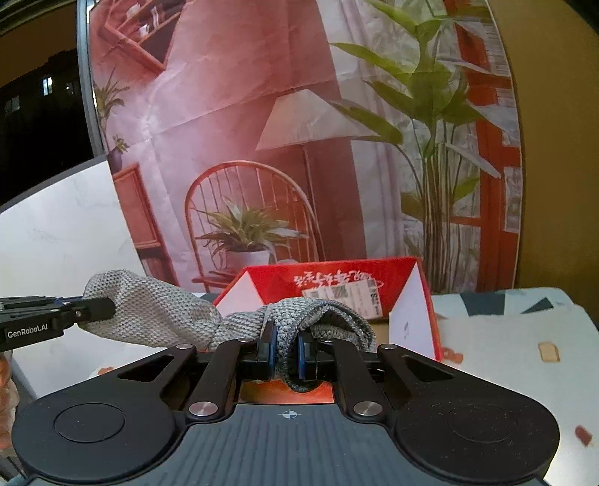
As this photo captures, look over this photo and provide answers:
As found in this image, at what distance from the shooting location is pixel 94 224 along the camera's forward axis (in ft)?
3.406

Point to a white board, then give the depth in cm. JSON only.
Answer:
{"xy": [56, 224], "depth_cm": 92.3}

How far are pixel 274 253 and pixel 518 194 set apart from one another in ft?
2.172

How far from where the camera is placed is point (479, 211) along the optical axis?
1.731ft

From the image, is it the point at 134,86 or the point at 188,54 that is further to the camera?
the point at 134,86

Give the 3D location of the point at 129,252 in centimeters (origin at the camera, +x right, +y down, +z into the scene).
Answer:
(-72.9, -4.7, 113.7)

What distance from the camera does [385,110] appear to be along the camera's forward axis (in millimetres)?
515

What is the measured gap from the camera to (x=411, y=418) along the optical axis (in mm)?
50

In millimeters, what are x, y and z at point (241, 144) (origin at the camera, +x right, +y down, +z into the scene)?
(-123, -304, 670)

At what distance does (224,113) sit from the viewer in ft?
2.105

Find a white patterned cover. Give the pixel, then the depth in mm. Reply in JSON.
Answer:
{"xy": [505, 337], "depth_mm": 366}

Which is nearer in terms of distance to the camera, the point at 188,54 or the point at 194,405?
the point at 194,405

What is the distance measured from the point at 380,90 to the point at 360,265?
1.254 ft

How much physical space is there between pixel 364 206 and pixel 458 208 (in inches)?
8.90

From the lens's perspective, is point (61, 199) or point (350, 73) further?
point (61, 199)

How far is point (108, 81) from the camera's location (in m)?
0.706

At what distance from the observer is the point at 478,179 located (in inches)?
19.68

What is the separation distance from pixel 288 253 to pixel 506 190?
591mm

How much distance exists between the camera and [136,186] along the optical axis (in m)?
0.870
